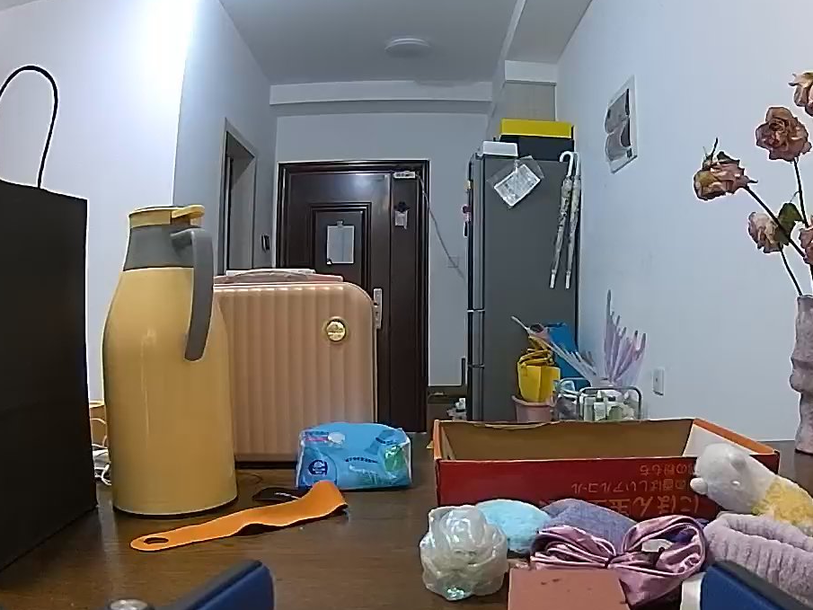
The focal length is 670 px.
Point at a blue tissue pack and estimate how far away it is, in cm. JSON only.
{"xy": [352, 458], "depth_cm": 72.8}
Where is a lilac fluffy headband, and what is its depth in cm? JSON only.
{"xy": [776, 555], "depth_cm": 39.3}
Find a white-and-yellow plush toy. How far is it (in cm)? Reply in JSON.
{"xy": [756, 490], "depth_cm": 50.9}
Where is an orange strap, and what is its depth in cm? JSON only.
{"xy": [240, 518], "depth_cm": 60.5}
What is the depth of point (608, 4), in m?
2.602
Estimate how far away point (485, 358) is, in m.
3.416
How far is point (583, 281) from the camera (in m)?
3.266
